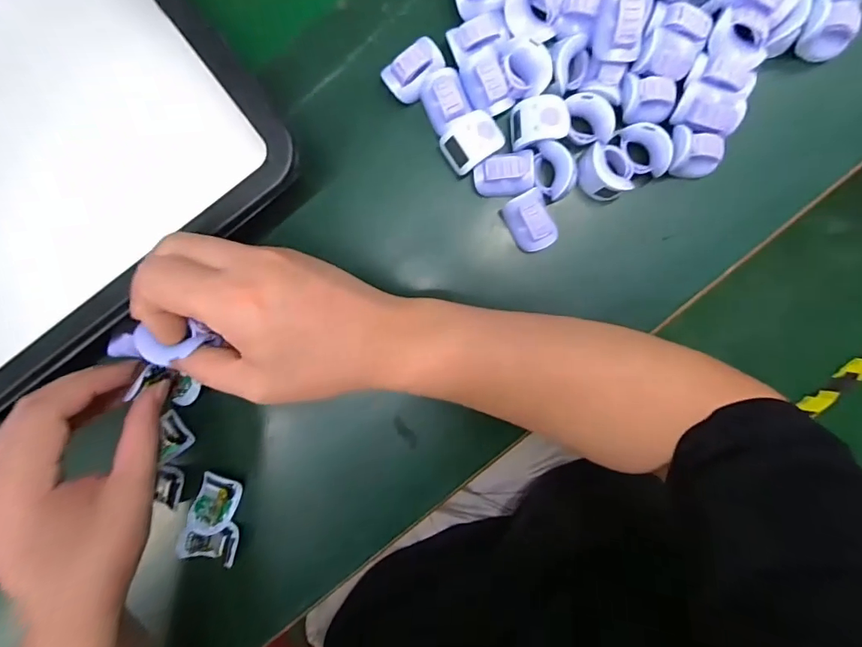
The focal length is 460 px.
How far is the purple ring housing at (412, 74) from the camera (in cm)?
31.6
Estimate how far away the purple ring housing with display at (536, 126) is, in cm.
31.4
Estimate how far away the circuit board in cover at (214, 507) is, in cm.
34.0
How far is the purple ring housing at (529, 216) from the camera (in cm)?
31.6
